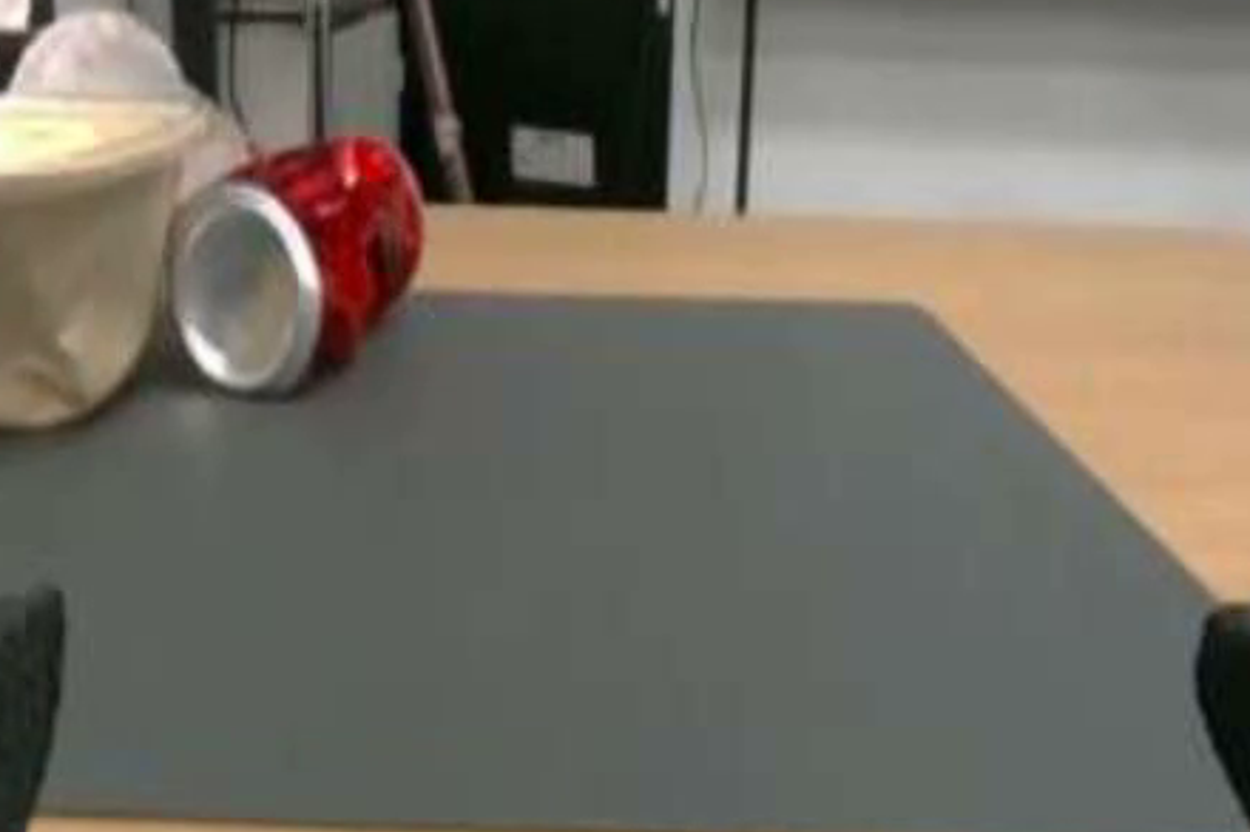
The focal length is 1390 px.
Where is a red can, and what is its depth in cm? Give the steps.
Pixel: (299, 251)
Opposite edges: (248, 163), (347, 361)
Span in the image = sqrt((347 - 248)^2 + (361 - 163)^2) = 221 px
Actual span ≈ 7.7 cm
Depth = focal length * actual span / span in the image = 1390 * 7.7 / 221 = 48.4 cm
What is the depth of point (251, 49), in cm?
179.9
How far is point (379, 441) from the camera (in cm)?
42.7
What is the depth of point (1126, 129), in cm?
284.8
